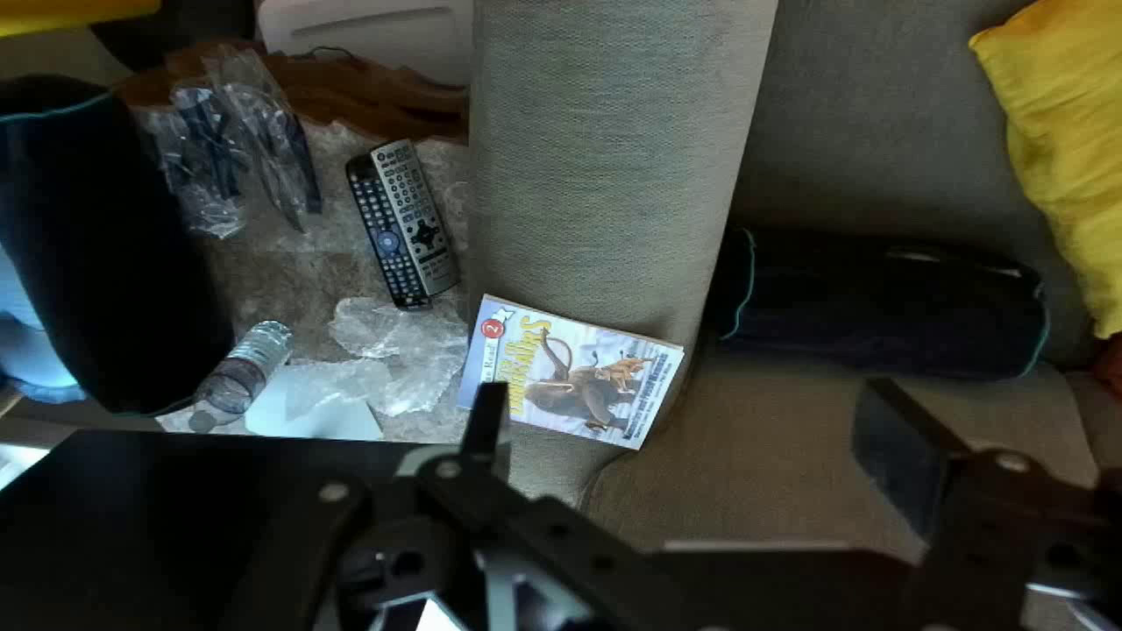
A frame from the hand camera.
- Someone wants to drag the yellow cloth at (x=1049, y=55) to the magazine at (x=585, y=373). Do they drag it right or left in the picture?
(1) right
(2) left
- (2)
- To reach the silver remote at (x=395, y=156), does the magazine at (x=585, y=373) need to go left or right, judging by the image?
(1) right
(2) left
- (2)
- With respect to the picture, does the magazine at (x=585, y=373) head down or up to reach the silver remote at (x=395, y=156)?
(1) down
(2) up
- (2)
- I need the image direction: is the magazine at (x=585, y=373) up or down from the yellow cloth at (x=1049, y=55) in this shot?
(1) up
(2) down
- (2)
